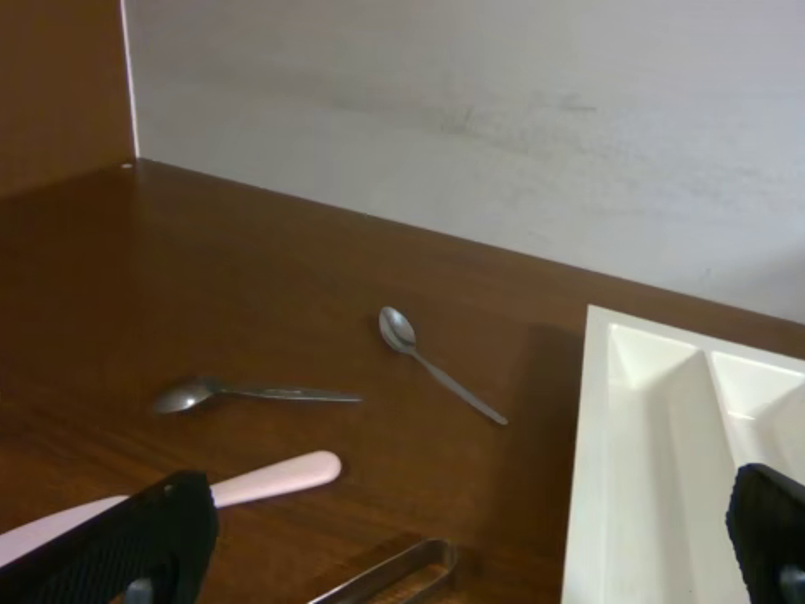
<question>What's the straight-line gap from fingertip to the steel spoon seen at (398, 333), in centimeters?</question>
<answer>34.8</answer>
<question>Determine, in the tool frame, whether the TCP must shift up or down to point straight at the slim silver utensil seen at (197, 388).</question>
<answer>down</answer>
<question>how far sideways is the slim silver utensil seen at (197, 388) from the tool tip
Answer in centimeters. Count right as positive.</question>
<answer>-17.5</answer>
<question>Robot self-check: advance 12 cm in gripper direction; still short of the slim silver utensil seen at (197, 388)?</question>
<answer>Yep</answer>
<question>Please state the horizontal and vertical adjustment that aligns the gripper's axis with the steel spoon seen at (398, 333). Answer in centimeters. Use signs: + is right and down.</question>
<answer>[-6.3, 14.2]</answer>
